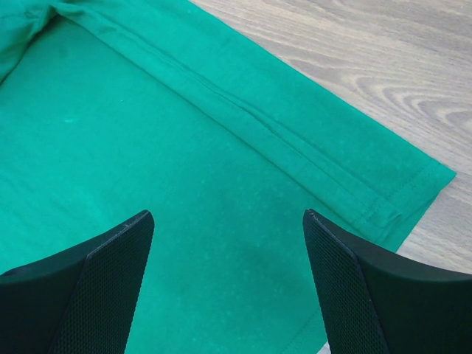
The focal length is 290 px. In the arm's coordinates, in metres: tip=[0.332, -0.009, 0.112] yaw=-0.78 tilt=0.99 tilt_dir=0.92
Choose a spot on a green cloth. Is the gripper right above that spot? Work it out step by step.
Green cloth: pixel (140, 105)
Spot straight below the gripper: (253, 213)
Error right in the image ≈ -0.105 m
Error up in the image ≈ 0.102 m
Image right, in the arm's axes = (cos(yaw), sin(yaw)) = (cos(-0.78), sin(-0.78)) = (0.711, -0.703)
Image up, in the arm's axes = (-sin(yaw), cos(yaw)) = (0.703, 0.711)
Move = error right · image right + error up · image up = -0.105 · (0.711, -0.703) + 0.102 · (0.703, 0.711) = (-0.003, 0.146) m
New position = tip + move = (0.332, -0.009) + (-0.003, 0.146) = (0.329, 0.137) m
Distance to move = √((-0.003)² + 0.146²) = 0.146 m
Lined up (within 0.02 m)? 0.146 ≥ 0.02, so no
